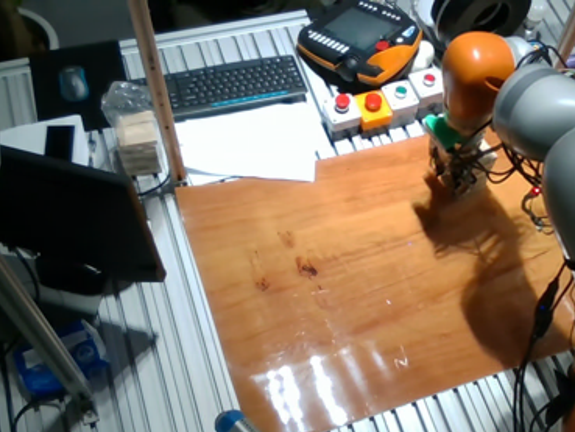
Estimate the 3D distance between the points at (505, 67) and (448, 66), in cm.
10.0
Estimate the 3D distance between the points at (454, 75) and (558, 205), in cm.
40.1
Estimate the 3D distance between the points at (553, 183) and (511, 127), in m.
0.191
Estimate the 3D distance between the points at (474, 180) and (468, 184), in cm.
1.6
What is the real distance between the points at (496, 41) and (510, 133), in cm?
21.5
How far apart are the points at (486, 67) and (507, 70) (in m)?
0.043
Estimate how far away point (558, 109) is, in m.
1.019
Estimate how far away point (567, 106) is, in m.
1.016
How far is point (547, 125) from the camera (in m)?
1.028
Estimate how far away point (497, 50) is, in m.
1.184
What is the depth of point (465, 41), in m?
1.186
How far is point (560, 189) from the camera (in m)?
0.904
